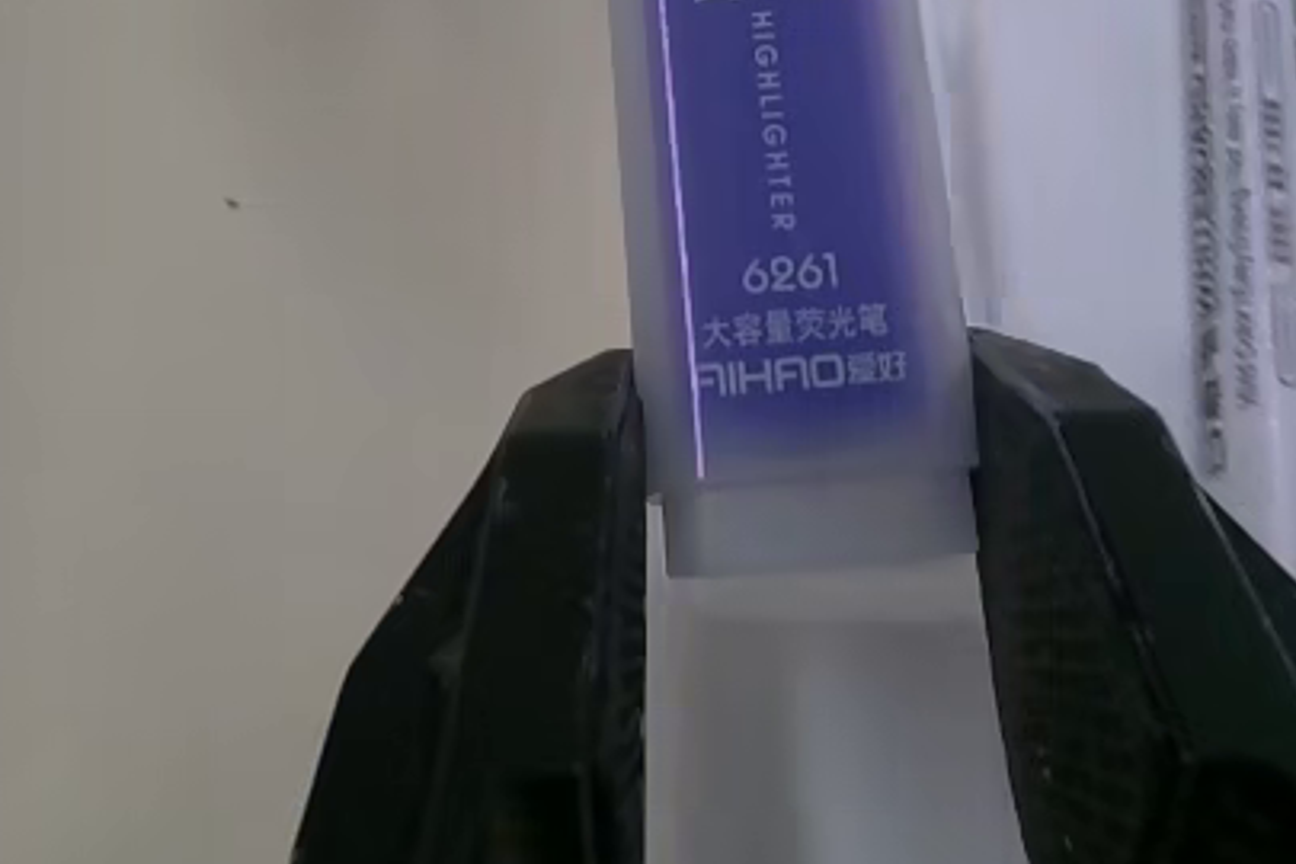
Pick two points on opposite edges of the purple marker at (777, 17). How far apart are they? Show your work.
Physical span ≈ 2.4 cm
Opposite edges: (612, 31), (915, 6)
Apparent span = √((915 - 612)² + (31 - 6)²) = 304 px
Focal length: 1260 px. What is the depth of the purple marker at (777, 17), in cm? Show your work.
Distance = focal length · physical span / apparent span = 1260 · 2.4 / 304 = 9.9 cm
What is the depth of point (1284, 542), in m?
0.14
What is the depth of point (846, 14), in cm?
9.6
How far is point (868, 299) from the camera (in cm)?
9.2
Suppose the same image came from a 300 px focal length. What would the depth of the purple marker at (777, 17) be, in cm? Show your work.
Distance = focal length · physical span / apparent span = 300 · 2.4 / 304 = 2.4 cm
